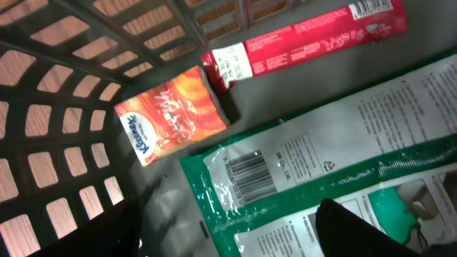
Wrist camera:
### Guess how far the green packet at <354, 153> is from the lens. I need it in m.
0.173 meters

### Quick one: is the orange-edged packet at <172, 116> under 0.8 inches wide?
no

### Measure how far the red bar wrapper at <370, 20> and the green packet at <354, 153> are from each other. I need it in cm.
10.0 centimeters

